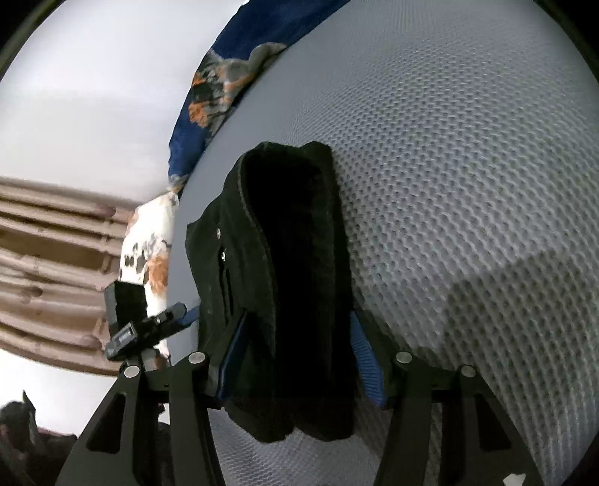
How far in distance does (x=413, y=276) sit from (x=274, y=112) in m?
0.261

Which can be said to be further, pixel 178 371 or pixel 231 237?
pixel 231 237

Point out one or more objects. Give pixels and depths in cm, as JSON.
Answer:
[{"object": "blue blanket", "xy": [209, 86], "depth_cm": 36.1}]

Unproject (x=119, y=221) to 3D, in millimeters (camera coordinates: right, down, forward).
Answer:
(-940, -169, 942)

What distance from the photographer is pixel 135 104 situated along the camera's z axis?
17.14 inches

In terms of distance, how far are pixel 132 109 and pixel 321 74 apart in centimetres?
62.5

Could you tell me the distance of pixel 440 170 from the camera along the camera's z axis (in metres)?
0.094

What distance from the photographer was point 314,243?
124 millimetres

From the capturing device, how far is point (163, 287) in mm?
713

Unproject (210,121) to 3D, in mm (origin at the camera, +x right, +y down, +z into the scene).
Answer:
(-207, -311, 456)

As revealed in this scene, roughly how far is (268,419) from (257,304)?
0.225ft

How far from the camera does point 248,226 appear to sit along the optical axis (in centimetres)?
10.8

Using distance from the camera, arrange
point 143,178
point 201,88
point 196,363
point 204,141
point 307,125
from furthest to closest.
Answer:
point 143,178, point 204,141, point 201,88, point 307,125, point 196,363

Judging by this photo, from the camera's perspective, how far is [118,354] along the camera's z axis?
0.732 ft

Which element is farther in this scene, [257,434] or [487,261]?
[257,434]

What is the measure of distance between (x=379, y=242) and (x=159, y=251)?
2.679 feet

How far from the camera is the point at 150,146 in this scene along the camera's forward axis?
62.9cm

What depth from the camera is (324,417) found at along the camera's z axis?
105 millimetres
